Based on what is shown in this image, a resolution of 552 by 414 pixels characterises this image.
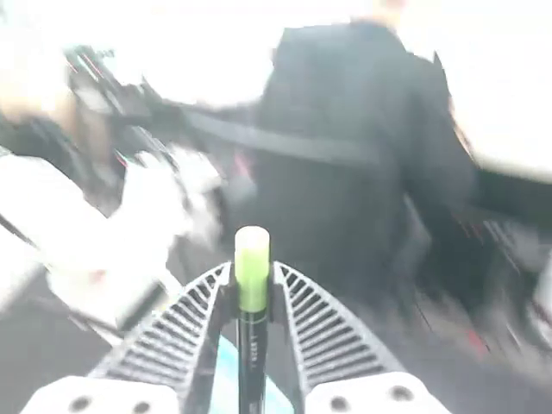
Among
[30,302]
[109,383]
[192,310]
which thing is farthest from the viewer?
[30,302]

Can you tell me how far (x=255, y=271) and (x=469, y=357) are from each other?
0.46 metres

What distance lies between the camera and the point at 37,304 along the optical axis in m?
0.59

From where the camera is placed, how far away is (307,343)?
9.7cm

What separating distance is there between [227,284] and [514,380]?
478 millimetres

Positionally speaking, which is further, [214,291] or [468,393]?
[468,393]

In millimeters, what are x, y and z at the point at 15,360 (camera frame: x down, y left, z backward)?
(197, 322, -490)

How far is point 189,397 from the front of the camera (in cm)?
8.2

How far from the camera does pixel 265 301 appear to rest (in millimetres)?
133

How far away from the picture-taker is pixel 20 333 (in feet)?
1.75

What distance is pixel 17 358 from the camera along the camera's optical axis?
0.49 metres

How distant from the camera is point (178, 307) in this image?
0.342 feet

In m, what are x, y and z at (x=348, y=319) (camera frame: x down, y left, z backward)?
(0.030, -0.020, -0.102)

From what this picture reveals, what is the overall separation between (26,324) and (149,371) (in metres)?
0.58

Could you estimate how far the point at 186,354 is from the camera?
0.295ft

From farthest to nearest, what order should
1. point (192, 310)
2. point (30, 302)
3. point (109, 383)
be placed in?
point (30, 302) → point (192, 310) → point (109, 383)

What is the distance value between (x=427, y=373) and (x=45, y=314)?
0.52m

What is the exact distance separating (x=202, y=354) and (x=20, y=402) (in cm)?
47.0

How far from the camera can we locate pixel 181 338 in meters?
0.09

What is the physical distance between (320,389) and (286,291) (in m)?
0.04

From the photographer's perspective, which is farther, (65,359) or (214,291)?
(65,359)

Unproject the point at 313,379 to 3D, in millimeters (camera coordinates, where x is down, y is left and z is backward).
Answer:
(38, -9, -85)

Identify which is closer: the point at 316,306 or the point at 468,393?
the point at 316,306
